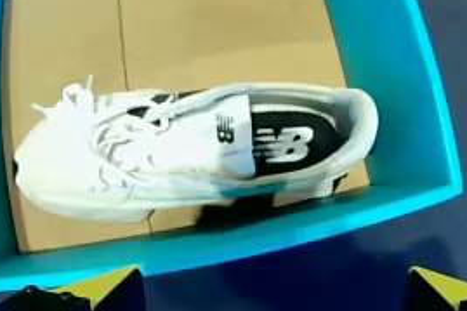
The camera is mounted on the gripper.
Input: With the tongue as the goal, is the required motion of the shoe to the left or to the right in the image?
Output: right
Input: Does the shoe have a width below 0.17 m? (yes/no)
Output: yes
